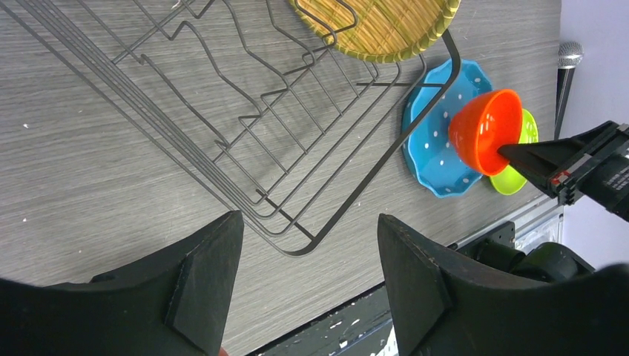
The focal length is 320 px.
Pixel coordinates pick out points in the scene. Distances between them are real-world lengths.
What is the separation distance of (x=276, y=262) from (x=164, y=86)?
0.218 metres

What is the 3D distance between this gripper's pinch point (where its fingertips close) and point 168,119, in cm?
19.7

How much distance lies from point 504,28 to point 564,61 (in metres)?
0.203

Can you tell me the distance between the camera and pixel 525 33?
546 mm

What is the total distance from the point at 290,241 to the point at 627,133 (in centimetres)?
39.1

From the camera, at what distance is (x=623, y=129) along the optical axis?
350mm

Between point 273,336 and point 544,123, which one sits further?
point 544,123

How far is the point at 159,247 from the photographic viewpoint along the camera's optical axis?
0.301 meters

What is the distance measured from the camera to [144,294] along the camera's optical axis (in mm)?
64

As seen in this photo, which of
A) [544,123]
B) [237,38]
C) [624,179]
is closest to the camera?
[237,38]

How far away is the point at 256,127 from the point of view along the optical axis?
0.331 metres

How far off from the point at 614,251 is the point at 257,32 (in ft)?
2.697

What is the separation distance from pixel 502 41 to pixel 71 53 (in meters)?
0.578

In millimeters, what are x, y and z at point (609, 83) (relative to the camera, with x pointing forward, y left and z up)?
(593, -551, 178)

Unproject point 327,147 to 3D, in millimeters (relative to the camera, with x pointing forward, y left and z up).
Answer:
(379, -15, 37)

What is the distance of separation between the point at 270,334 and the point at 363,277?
143 millimetres

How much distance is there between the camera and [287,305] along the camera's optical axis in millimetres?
386

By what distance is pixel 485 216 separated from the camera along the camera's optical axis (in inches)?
22.43

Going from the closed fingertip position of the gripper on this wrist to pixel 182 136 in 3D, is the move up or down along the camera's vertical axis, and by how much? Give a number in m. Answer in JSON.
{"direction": "up", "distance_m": 0.058}

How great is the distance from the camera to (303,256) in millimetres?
385

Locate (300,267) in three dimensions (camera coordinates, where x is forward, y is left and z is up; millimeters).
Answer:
(387, 17, -107)

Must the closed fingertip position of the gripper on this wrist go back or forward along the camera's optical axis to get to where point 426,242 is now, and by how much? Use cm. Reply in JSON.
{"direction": "back", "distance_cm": 4.7}

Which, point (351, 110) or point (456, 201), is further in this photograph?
point (456, 201)

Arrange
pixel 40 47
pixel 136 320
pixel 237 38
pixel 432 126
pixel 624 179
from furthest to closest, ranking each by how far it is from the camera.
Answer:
pixel 432 126, pixel 624 179, pixel 237 38, pixel 40 47, pixel 136 320

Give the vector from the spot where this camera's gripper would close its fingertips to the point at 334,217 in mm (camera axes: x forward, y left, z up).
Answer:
(119, -20, -14)

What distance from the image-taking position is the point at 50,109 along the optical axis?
24.5 centimetres

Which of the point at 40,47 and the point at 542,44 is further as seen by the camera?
the point at 542,44
